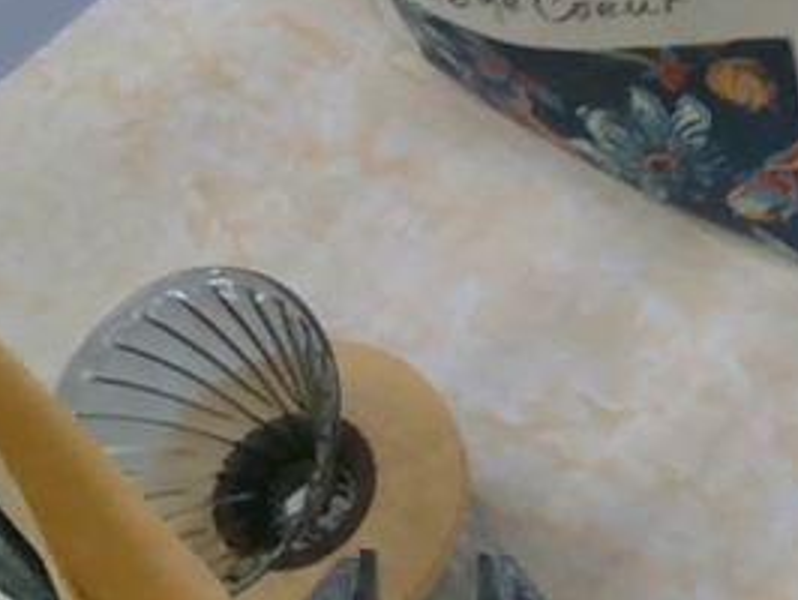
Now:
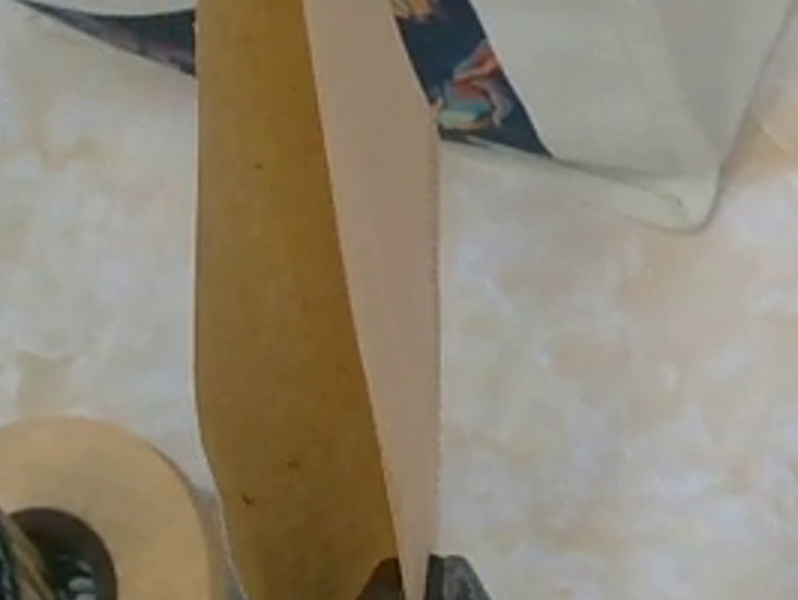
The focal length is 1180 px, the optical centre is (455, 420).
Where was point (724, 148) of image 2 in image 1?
out of view
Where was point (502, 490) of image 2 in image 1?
[699, 536]
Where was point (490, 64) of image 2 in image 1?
out of view
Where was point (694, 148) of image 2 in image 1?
out of view
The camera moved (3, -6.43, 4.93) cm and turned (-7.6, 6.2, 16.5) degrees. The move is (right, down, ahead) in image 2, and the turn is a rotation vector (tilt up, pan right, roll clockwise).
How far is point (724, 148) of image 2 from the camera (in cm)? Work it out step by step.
Match in image 1: out of view, so can't triangulate
Depth by eye ≈ 42.4 cm
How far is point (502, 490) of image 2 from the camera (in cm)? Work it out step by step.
Match in image 1: (699, 536)
Lens distortion: small
With the camera's turn undone = (699, 536) rotated by (7.6, -6.2, -16.5) degrees = (570, 326)
Shift in y = 326 - 490 = -164 px
Pixels from centre = 326 - 420 = -94 px
Depth = (focal length * move down - pixels from centre * move ahead) / shift = (1180 * (-6.43) - (-94) * 4.93) / (-164) = (-7587.4 - (-463.42)) / (-164) = -7123.98 / (-164) = 43.4 cm
